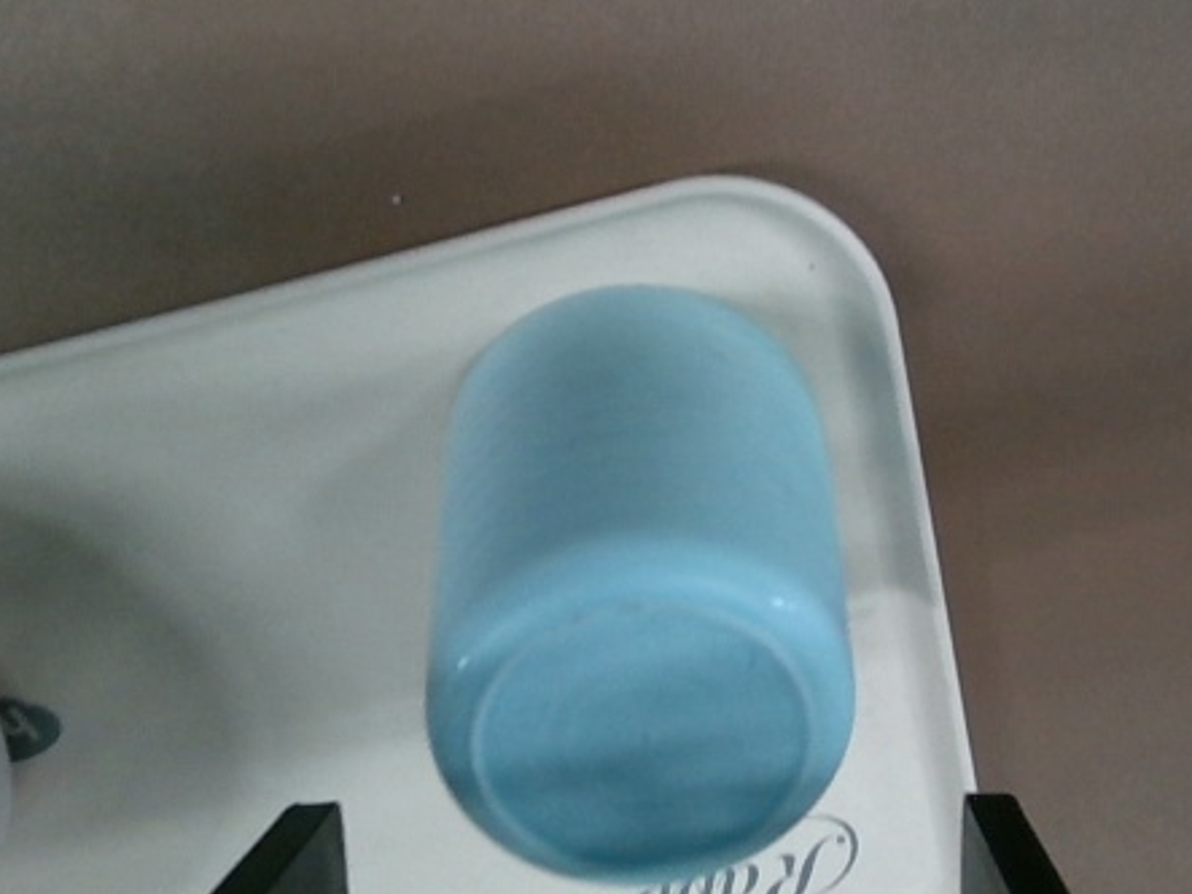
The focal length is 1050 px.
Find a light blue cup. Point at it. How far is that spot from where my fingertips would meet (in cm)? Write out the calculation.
Where the fingertips would meet: at (658, 818), depth ≈ 16.4 cm
Light blue cup: at (641, 674), depth ≈ 13.0 cm
Forward = object depth - fingertip depth = 13.0 - 16.4 = -3.4 cm
Right of the fingertips ≈ 0.0 cm
Down from the fingertips ≈ -3.1 cm
Straight-line distance = √(forward² + right² + down²) = √((-3.4)² + 0.0² + (-3.1)²) = 4.6 cm
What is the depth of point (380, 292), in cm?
19.2
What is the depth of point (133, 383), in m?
0.194
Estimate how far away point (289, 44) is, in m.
0.176
